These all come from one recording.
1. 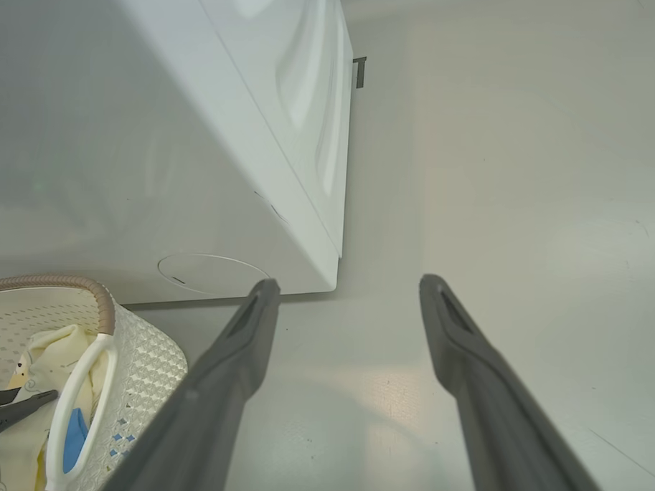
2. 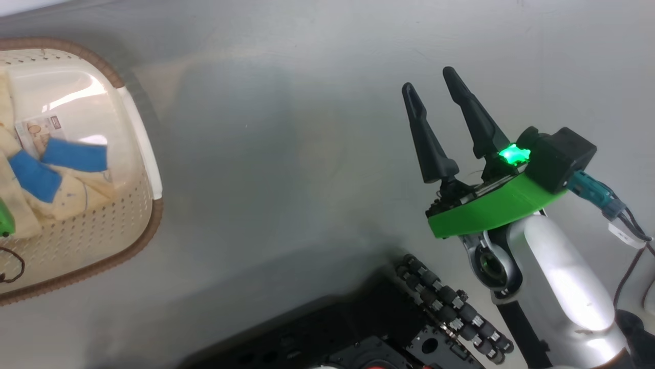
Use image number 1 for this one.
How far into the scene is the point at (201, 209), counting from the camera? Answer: 0.255 metres
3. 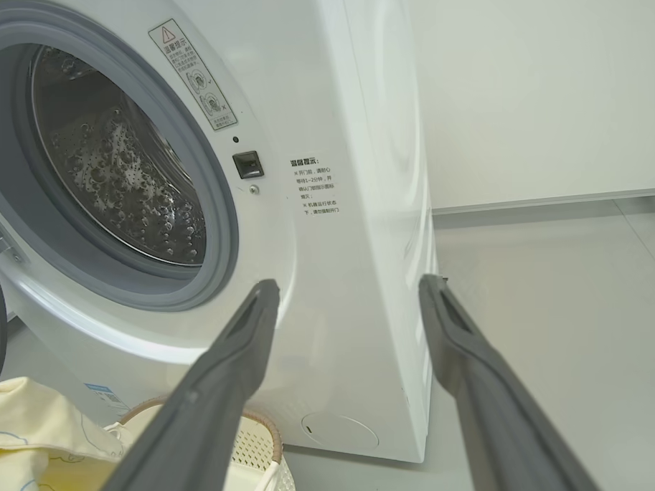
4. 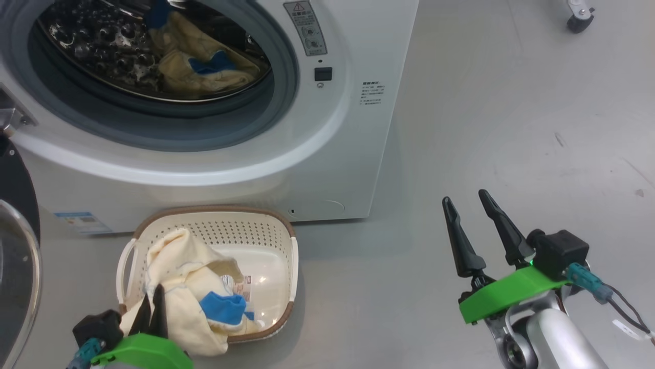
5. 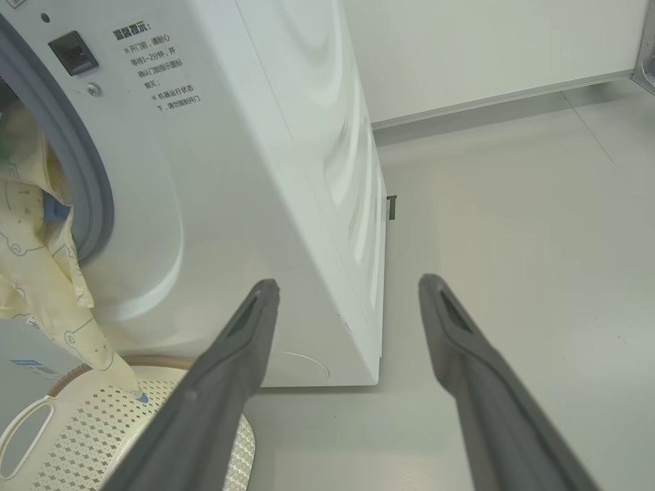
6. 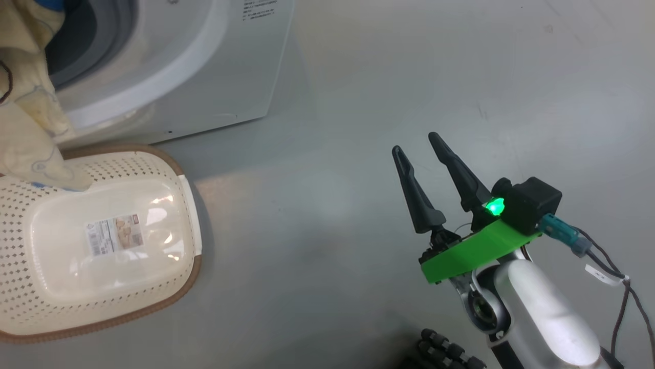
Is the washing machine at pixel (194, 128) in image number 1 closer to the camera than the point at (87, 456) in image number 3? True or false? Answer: True
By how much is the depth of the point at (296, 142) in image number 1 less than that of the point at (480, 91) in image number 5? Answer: 0.453 metres
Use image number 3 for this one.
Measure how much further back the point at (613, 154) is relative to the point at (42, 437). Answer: 0.446 metres
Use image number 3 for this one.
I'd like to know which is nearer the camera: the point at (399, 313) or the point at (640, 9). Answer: The point at (399, 313)
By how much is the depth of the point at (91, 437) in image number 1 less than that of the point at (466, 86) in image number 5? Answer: 0.475 metres
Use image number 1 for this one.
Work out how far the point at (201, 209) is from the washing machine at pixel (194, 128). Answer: 0.078 metres
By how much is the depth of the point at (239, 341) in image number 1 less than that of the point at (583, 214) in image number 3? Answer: 0.793 metres
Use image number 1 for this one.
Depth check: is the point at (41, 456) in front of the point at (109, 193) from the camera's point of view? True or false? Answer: False
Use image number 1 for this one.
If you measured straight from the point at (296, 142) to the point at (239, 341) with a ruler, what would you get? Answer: 0.249 metres
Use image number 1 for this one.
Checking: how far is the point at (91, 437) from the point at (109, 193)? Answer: 0.189 metres
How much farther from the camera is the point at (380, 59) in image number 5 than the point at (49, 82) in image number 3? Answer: 0.295 metres
